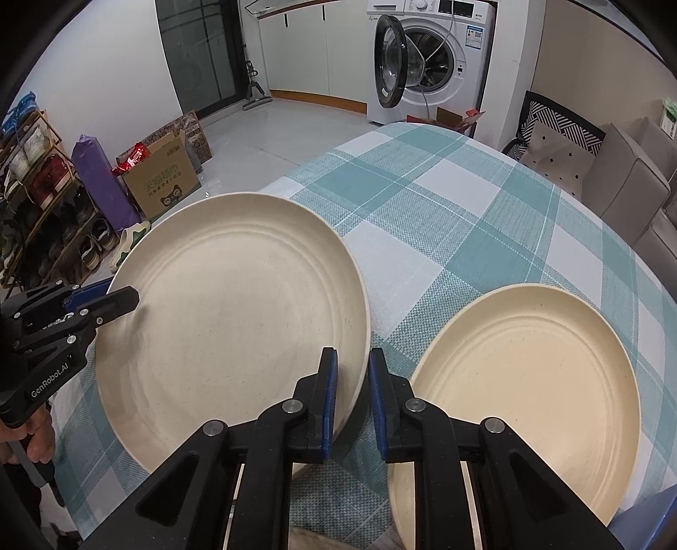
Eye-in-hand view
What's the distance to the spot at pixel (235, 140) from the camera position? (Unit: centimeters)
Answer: The spot at pixel (235, 140) sits about 130.0 cm away.
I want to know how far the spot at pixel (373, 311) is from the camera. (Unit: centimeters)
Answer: It's about 16.5 cm away.
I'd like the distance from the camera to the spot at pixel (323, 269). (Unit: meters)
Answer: Depth: 0.162 m.
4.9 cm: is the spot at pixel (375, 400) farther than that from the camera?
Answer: Yes
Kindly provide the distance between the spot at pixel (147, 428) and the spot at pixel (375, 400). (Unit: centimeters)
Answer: Close to 15.2 cm.
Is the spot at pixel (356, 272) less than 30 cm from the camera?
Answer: Yes
